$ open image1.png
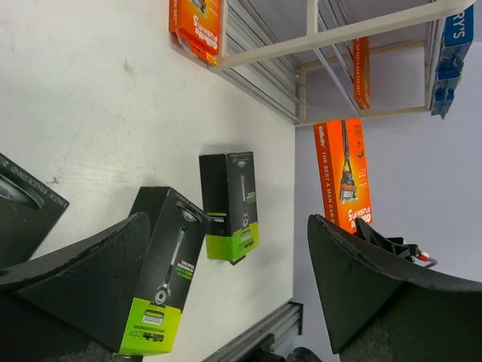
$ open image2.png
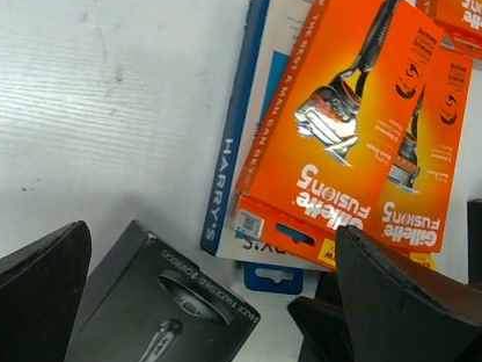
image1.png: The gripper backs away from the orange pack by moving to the left.
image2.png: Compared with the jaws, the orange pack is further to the right in the image.
